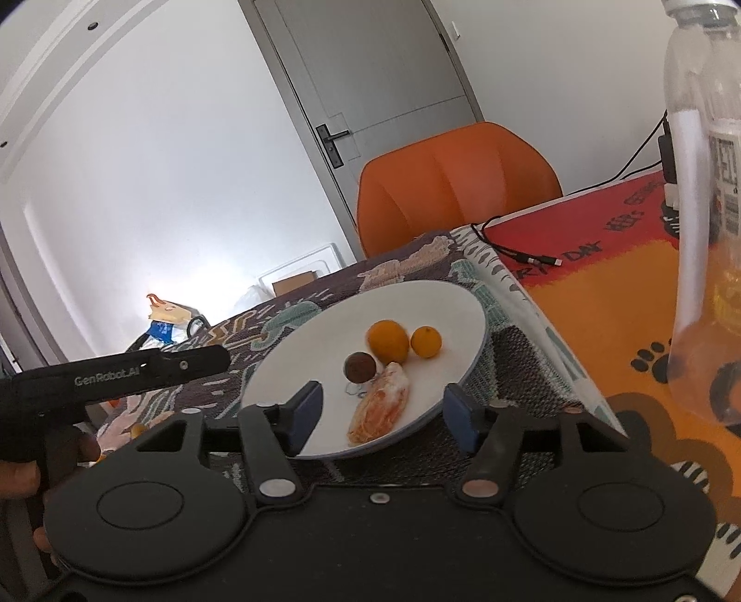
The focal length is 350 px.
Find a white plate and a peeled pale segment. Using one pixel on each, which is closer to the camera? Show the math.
White plate: pixel (315, 352), depth ≈ 32.8 cm
Peeled pale segment: pixel (374, 419), depth ≈ 21.5 cm
Depths: 21.5 < 32.8
Answer: peeled pale segment
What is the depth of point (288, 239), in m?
1.774
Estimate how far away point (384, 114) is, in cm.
151.5
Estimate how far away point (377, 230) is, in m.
0.754
